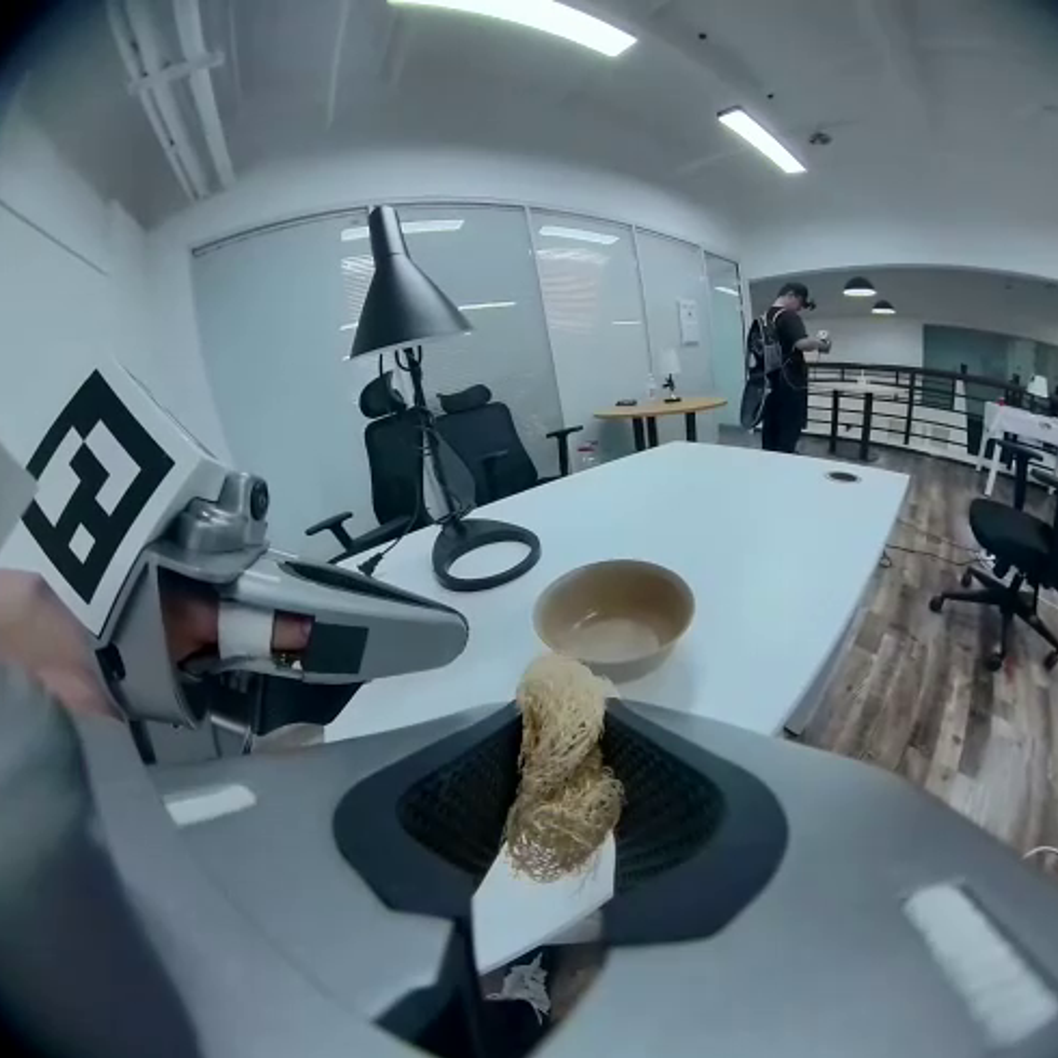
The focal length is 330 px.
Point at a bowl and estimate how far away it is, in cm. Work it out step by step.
Pixel: (616, 616)
Endpoints: (554, 582), (674, 642)
Apparent size = √((674 - 554)² + (642 - 582)²) = 134 px
Real size ≈ 10.6 cm
Depth = focal length × real size / apparent size = 330 × 10.6 / 134 = 26.1 cm
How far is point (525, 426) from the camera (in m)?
2.206
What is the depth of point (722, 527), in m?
0.399
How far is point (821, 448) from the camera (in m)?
3.030
